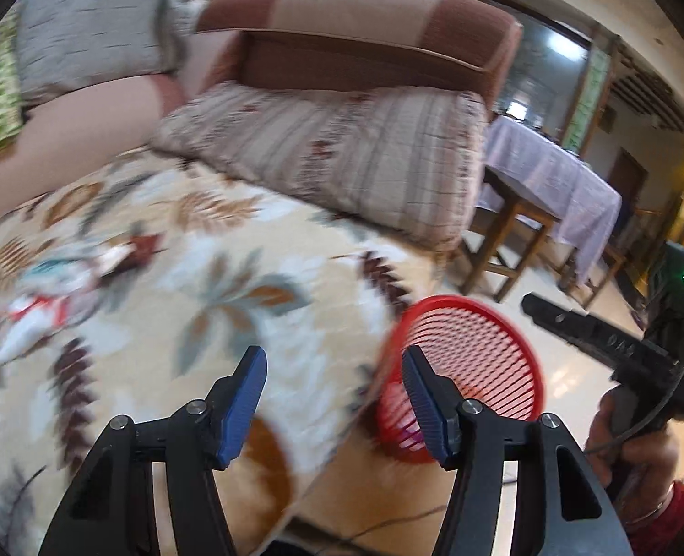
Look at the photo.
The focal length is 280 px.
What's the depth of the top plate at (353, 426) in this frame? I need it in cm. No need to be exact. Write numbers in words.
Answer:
top plate not visible
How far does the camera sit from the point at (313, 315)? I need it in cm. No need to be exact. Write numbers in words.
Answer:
twenty-nine centimetres
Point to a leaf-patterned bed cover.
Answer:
(227, 267)
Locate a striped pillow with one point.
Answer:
(337, 157)
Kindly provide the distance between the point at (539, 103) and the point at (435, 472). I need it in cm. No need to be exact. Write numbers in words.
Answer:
three hundred fifty-six centimetres
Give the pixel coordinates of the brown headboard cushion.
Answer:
(360, 38)
